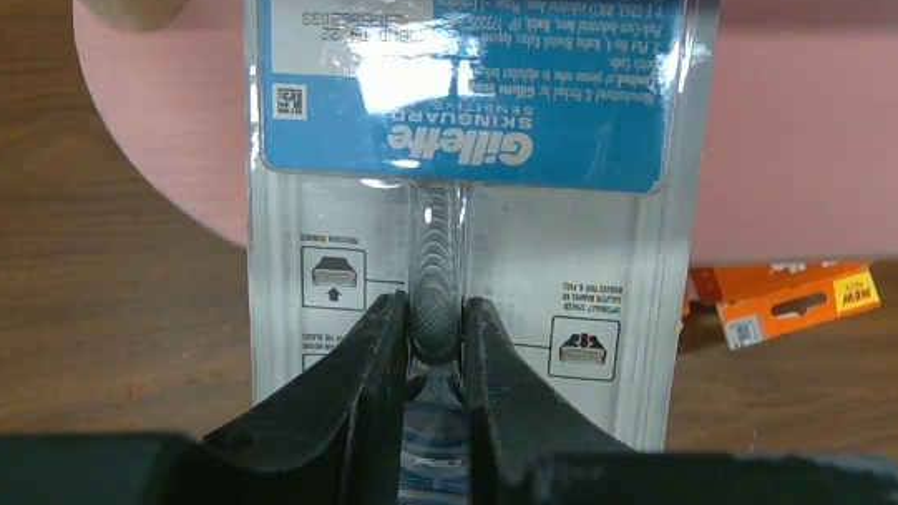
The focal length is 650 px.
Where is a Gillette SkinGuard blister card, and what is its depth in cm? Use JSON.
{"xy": [467, 39], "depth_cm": 13.6}
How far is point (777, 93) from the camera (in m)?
0.213
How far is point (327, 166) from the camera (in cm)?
14.7
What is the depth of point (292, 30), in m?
0.140
